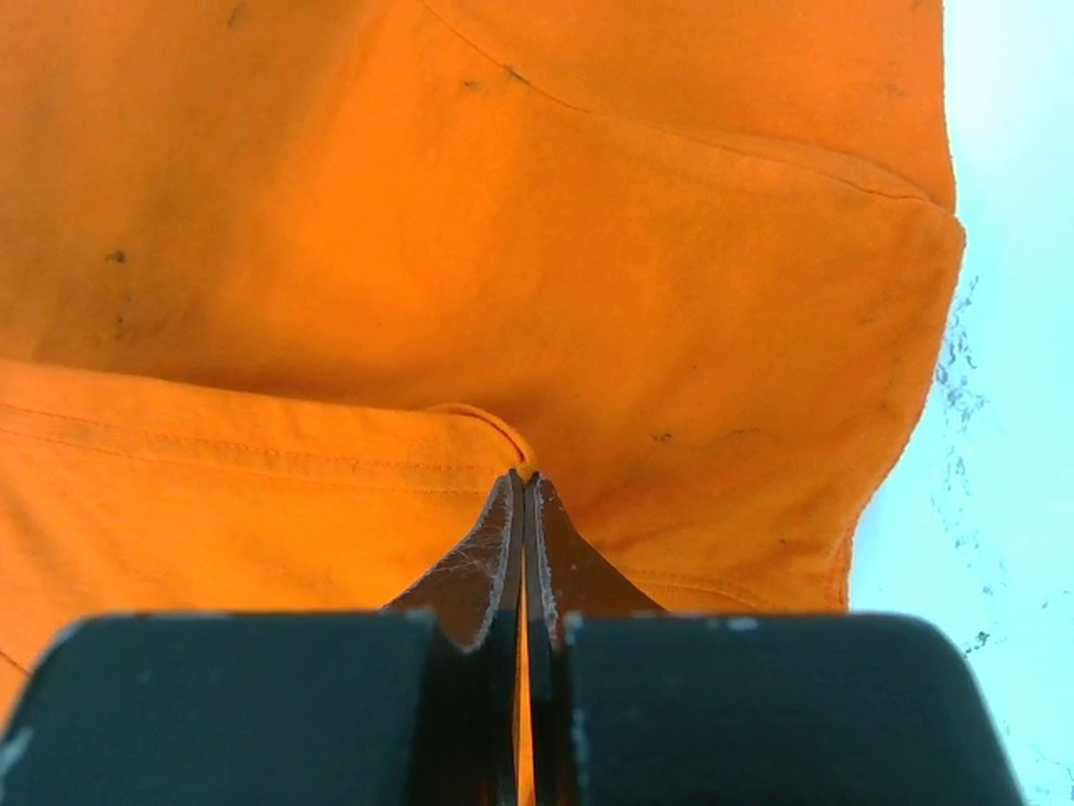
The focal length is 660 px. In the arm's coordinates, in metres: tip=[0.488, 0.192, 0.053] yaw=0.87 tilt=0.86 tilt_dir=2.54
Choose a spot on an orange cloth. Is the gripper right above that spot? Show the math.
Orange cloth: pixel (650, 230)
Where the gripper would land: (538, 480)
Offset right in the image ~ 0.030 m
Offset up in the image ~ 0.066 m
Image right, in the arm's axes = (cos(yaw), sin(yaw)) = (cos(0.87), sin(0.87)) = (0.645, 0.764)
Image up, in the arm's axes = (-sin(yaw), cos(yaw)) = (-0.764, 0.645)
Move = offset right * image right + offset up * image up = 0.030 * (0.645, 0.764) + 0.066 * (-0.764, 0.645) = (-0.031, 0.065) m
Goal = tip + move = (0.488, 0.192) + (-0.031, 0.065) = (0.457, 0.257) m
Distance to move = sqrt((-0.031)**2 + 0.065**2) = 0.072 m
Lined up (within 0.02 m)? 0.072 >= 0.02, so no
